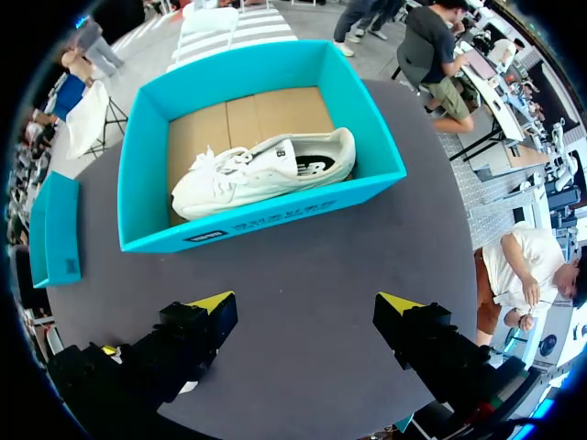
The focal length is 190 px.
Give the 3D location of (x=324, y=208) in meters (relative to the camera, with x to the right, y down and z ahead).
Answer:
(0.027, -0.026, 0.290)

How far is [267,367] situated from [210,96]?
1.798 feet

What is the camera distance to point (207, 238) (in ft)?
0.84

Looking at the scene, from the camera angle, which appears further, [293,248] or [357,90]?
[293,248]

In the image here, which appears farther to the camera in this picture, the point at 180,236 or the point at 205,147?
the point at 205,147

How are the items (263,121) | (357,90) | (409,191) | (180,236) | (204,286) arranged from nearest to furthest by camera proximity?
(180,236) → (357,90) → (204,286) → (263,121) → (409,191)

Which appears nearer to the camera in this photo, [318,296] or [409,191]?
[318,296]

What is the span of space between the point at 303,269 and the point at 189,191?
8.67 inches

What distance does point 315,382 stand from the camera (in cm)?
29.2

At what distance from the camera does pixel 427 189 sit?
14.70 inches

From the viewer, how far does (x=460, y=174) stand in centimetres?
135.7

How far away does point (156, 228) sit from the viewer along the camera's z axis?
9.67 inches

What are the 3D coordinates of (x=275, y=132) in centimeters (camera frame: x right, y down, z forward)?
(-5.8, -17.9, 33.8)

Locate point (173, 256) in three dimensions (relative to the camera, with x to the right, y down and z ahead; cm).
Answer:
(-24.4, 5.7, 29.3)

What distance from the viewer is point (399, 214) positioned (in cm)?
35.4

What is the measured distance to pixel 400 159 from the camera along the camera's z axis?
0.21m

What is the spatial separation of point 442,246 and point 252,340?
1.453ft

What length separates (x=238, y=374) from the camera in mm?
277

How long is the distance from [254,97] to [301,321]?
45.6 centimetres

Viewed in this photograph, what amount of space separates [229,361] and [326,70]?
1.961 feet

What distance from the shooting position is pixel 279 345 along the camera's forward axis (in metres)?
0.30

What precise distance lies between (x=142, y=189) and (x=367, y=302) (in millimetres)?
432

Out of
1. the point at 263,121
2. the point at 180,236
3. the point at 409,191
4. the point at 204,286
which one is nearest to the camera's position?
the point at 180,236
